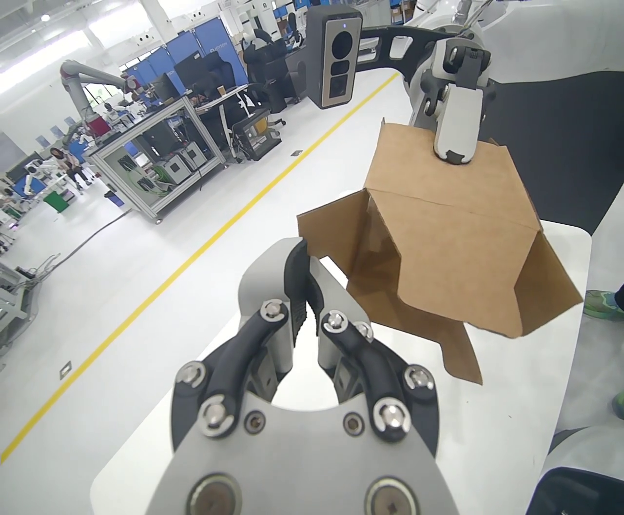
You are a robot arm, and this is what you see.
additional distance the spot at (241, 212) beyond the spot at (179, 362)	0.8 metres
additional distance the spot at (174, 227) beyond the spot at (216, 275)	0.8 metres
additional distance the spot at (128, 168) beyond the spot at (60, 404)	0.9 metres
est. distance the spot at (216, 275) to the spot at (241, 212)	0.8 metres
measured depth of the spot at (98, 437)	1.3 metres
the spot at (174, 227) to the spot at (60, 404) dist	1.8 metres
